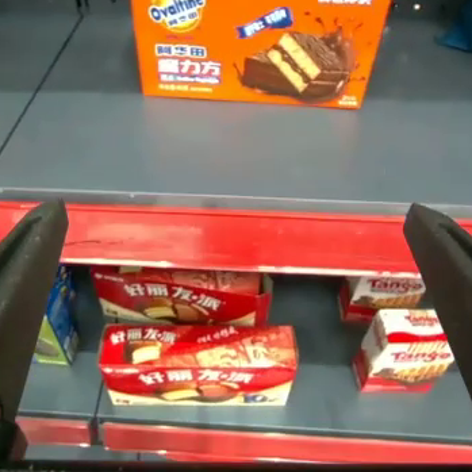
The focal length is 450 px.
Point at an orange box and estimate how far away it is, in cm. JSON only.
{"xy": [258, 43], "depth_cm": 31.4}
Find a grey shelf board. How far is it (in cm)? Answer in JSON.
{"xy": [108, 146], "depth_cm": 31.5}
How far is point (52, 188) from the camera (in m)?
0.284
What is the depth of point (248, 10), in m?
0.299
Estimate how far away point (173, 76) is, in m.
0.343
